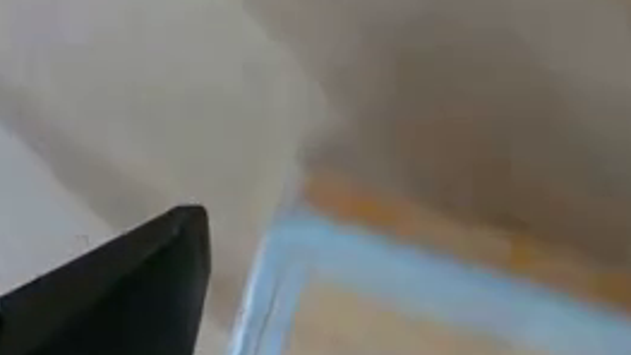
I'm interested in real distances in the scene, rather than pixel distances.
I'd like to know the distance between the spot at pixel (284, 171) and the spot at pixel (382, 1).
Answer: approximately 3.5 centimeters
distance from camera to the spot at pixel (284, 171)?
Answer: approximately 13.7 centimeters
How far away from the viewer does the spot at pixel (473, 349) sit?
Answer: approximately 12.4 centimeters
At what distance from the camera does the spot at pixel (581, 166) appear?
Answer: approximately 12.9 centimeters
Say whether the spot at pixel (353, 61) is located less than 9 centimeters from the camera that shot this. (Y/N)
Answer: N
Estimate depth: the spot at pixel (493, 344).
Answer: approximately 12.3 centimeters
